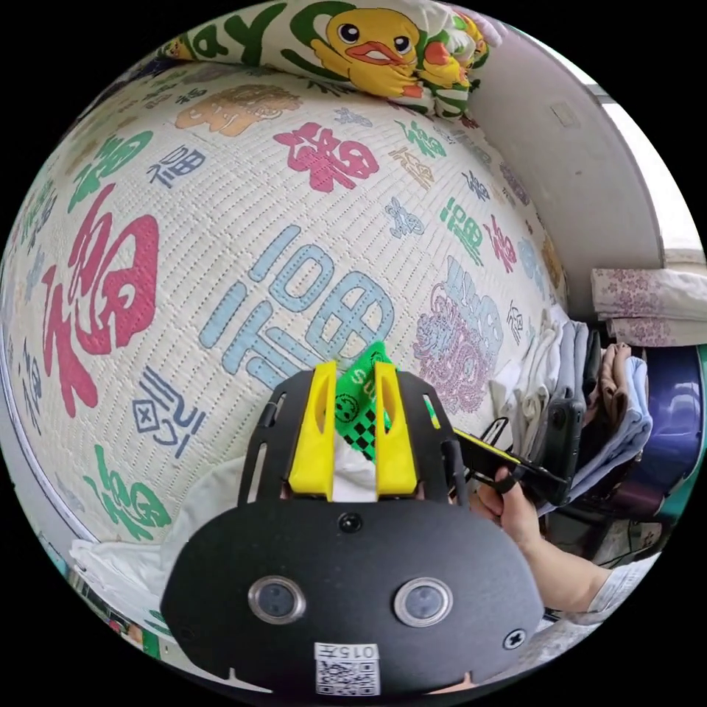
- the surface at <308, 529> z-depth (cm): 4.4
